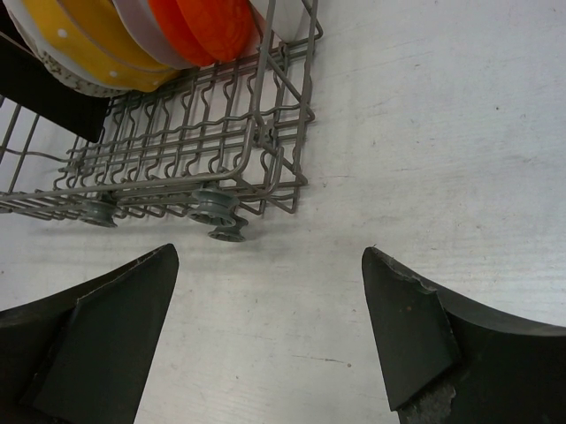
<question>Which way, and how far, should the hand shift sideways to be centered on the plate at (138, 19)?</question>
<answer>Left by 12.2 cm.</answer>
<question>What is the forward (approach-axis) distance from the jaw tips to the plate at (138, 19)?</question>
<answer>24.1 cm.</answer>
